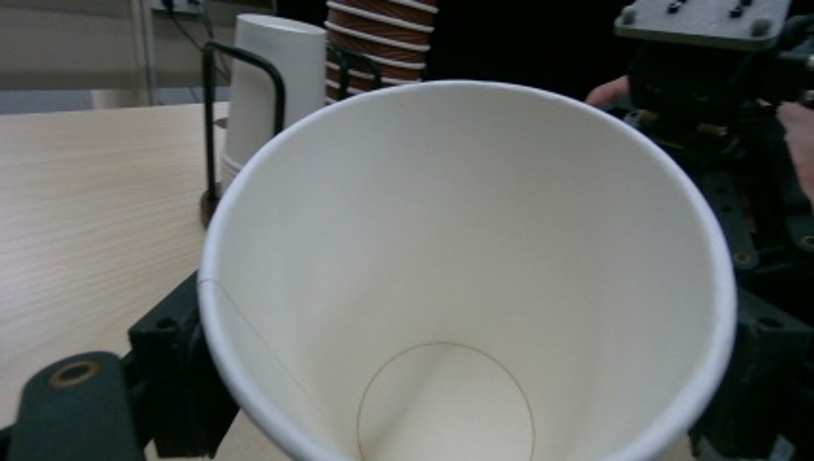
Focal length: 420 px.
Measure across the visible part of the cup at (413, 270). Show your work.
Actual size ≈ 8.4 cm
Endpoints: (200, 270), (732, 270)
Size in pixels = 732 - 200 = 532 px
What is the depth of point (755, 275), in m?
0.154
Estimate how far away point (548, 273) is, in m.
0.115
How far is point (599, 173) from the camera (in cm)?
9.1
